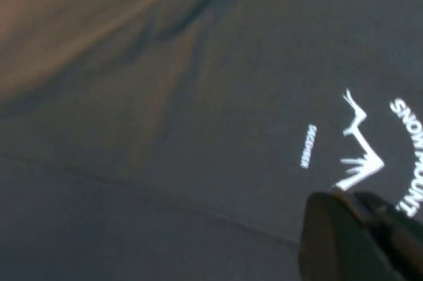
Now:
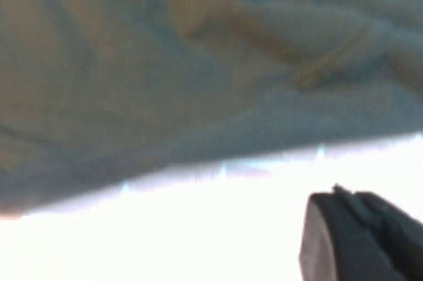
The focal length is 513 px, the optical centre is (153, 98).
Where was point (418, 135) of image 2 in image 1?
out of view
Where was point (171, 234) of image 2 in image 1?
out of view
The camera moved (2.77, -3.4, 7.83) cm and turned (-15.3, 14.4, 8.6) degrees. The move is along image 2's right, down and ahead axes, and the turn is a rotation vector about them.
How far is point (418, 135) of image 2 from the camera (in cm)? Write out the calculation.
Same point in image 1: out of view, so can't triangulate
Depth by eye: about 26.9 cm
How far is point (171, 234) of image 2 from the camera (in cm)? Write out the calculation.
Same point in image 1: out of view, so can't triangulate
Depth by eye: about 25.9 cm
